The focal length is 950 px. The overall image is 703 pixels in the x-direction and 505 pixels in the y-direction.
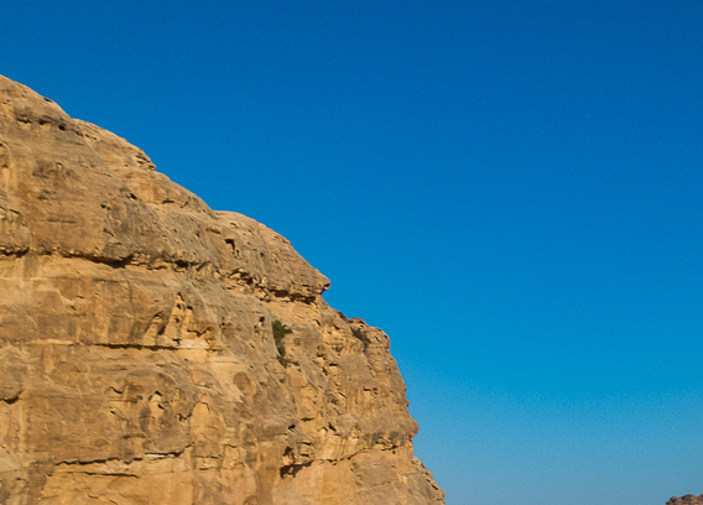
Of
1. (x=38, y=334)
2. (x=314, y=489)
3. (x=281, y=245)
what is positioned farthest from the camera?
(x=281, y=245)

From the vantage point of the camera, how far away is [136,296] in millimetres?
39950

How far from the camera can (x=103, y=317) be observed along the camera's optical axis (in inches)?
1535

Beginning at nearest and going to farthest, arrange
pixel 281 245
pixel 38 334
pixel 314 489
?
pixel 38 334 < pixel 314 489 < pixel 281 245

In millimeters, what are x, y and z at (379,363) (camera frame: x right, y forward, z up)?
(1915, 63172, -7464)

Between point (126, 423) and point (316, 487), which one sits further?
point (316, 487)

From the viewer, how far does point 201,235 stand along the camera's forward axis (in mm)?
48363

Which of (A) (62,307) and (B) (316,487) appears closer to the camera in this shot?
(A) (62,307)

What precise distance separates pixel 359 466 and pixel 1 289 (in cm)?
2377

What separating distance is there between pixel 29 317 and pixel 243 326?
11.5 m

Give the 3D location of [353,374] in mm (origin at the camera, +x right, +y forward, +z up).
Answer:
(170, 58145, -7544)

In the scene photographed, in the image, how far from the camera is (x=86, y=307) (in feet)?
127

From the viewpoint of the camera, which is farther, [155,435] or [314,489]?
[314,489]

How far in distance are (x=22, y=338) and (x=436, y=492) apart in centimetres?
3354

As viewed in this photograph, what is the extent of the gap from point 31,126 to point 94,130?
9.14 m

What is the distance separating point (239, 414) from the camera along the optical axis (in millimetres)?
41569

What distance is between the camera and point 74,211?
40.0 m

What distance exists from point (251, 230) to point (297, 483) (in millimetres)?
16373

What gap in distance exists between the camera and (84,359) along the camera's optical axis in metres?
37.8

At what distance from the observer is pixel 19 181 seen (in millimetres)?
39566

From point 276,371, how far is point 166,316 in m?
8.49

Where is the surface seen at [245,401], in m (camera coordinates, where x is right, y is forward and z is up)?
(-4.66, 42.91, -6.74)

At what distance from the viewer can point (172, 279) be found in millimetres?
42536
